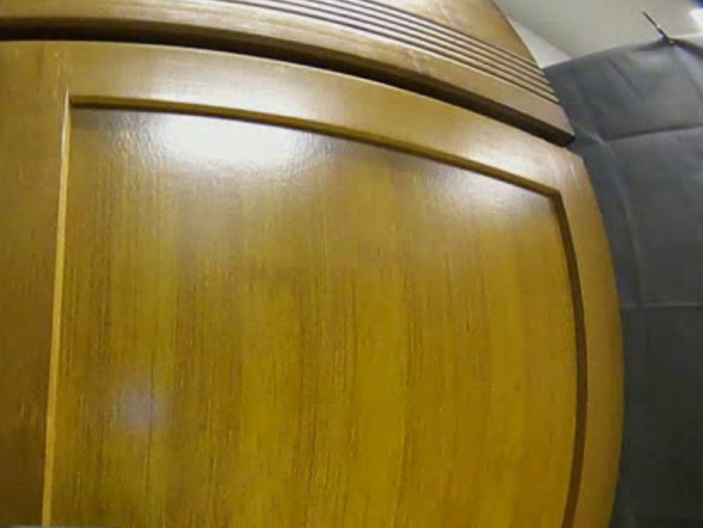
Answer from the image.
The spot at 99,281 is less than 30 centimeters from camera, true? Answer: yep
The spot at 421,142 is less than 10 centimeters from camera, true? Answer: nope
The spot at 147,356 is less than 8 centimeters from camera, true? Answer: nope
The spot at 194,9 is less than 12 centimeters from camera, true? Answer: nope
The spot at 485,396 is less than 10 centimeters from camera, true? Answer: nope
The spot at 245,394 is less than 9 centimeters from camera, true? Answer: nope
